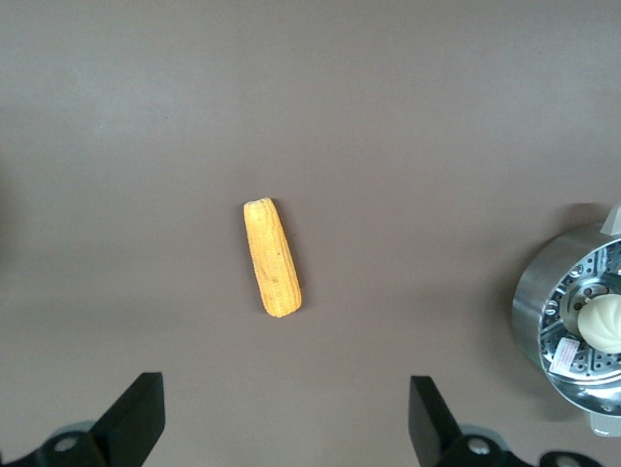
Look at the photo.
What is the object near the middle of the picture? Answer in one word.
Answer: Corn
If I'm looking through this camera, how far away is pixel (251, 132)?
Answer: 538 millimeters
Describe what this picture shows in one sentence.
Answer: An ear of corn lies on a plain grey surface, with a round metal container holding a white object at the right edge and two dark gripper fingers at the bottom.
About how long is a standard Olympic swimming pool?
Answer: 50 metres
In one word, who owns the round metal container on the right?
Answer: Unknown
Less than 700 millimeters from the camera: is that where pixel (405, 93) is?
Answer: Yes
